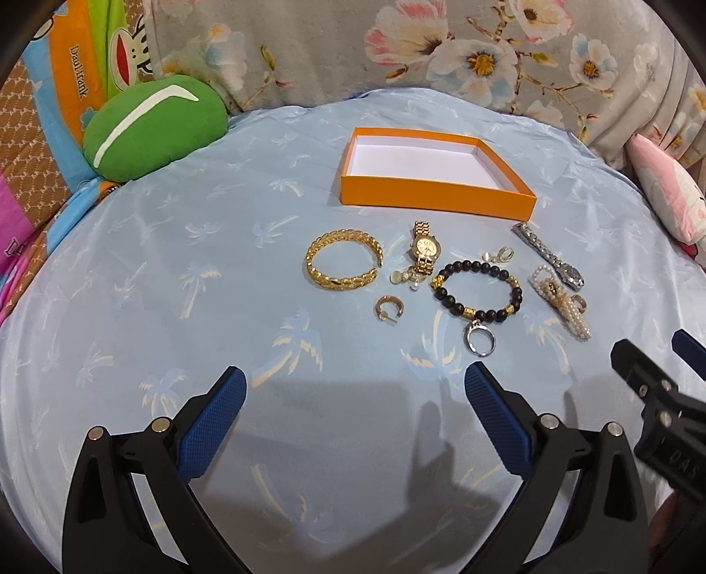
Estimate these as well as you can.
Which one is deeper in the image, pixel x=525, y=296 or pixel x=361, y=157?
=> Pixel x=361, y=157
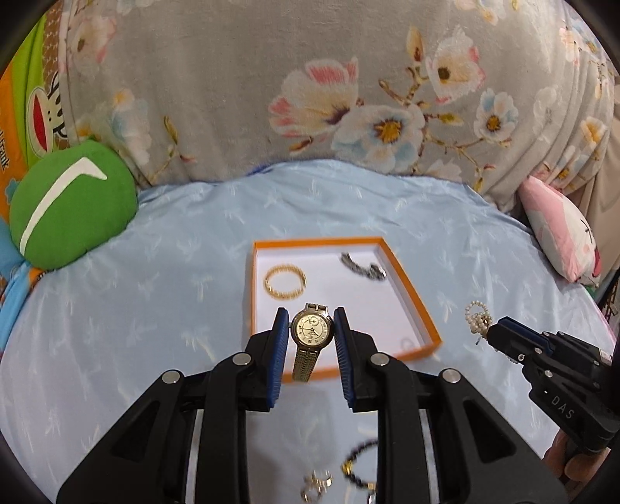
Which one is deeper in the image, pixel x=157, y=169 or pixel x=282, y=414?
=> Pixel x=157, y=169
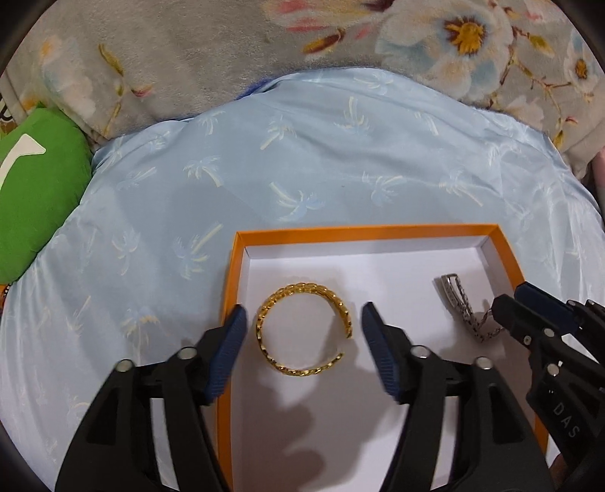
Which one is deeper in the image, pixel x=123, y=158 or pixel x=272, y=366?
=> Pixel x=123, y=158
